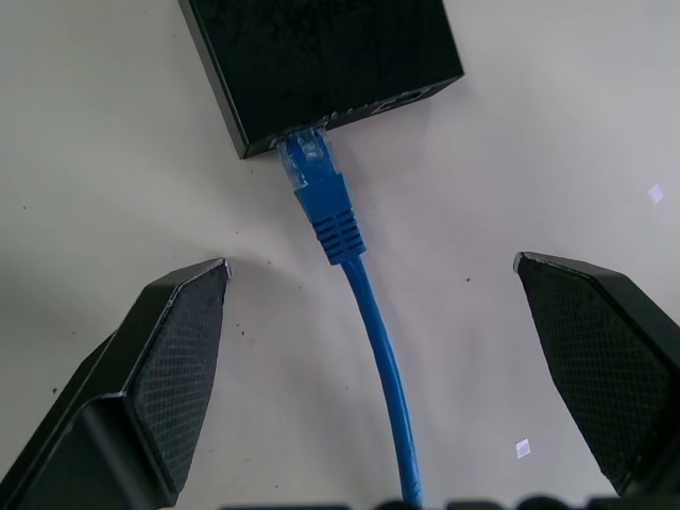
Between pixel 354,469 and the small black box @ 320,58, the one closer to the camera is the small black box @ 320,58.
